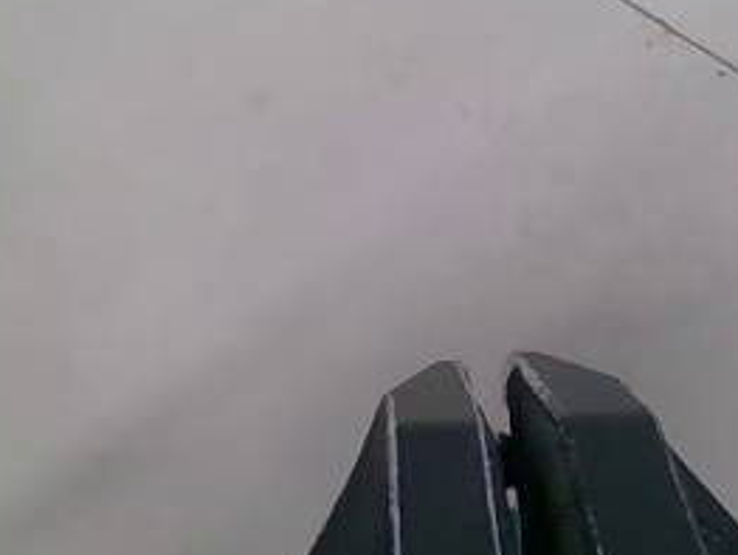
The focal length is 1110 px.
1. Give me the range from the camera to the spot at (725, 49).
18.2 cm
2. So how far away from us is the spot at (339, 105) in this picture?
18.3 cm
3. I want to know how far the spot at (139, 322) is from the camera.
15.8 cm
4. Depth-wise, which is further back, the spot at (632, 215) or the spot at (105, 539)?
The spot at (632, 215)
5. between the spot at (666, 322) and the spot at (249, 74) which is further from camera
The spot at (249, 74)
